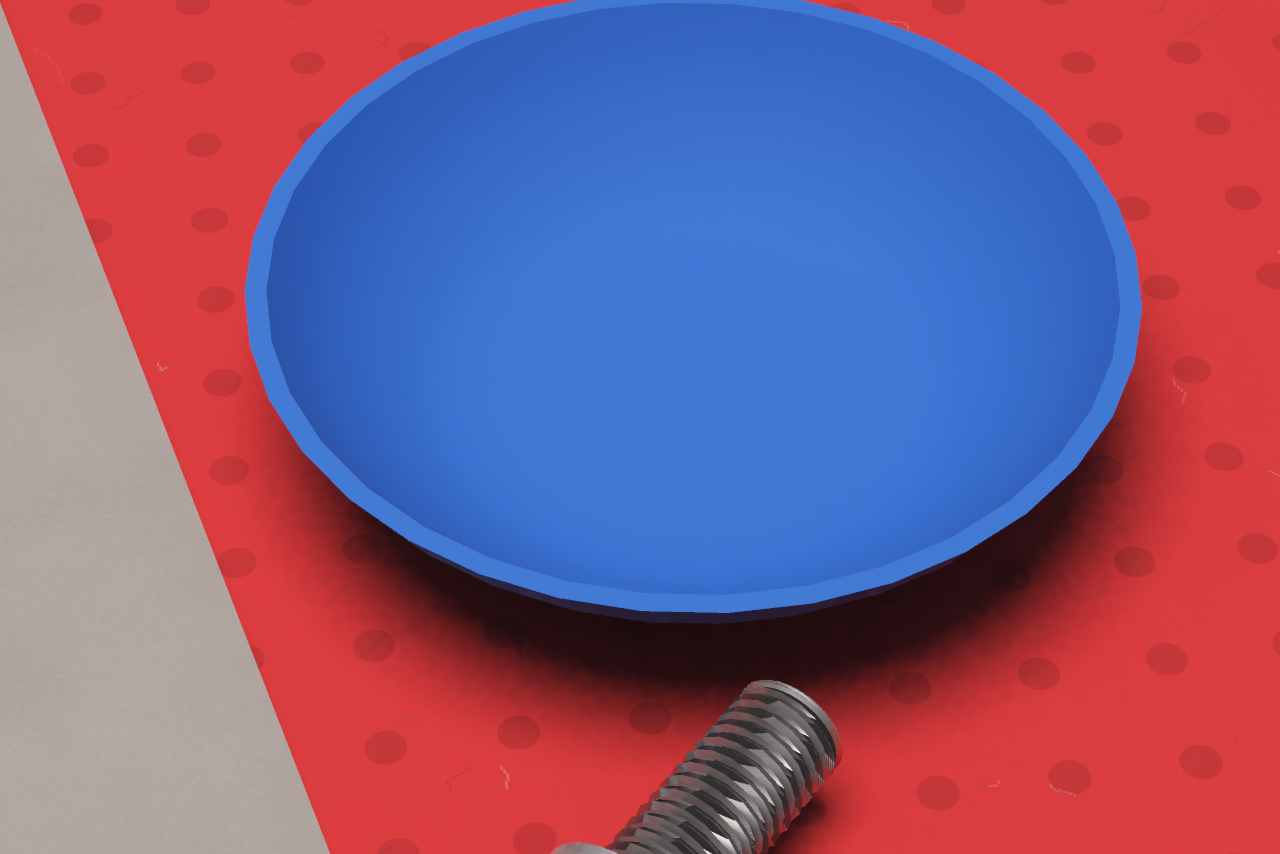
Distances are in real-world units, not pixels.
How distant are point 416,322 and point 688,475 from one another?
4.8cm

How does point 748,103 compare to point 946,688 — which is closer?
point 946,688

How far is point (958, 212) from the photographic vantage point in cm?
47.8

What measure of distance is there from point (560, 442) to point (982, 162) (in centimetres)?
7.7

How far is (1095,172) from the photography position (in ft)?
1.519

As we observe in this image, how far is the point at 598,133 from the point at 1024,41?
3.16 inches

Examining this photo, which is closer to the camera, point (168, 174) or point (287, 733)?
point (287, 733)

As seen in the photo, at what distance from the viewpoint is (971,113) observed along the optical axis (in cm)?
47.8

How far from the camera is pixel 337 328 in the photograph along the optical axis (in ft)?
1.503

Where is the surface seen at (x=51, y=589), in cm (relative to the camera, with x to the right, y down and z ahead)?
(-8.1, 2.2, 44.4)

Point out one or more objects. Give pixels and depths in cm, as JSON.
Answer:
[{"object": "bowl", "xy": [693, 305], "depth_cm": 47.9}]

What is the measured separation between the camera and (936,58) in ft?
1.576

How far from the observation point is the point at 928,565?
1.349 ft

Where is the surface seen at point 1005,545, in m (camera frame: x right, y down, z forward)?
(0.051, 0.017, 0.451)

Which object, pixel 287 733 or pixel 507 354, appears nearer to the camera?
pixel 287 733

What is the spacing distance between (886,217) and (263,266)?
0.096 m

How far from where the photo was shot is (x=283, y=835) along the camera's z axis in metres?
0.415

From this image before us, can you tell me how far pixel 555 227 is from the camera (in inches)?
19.17
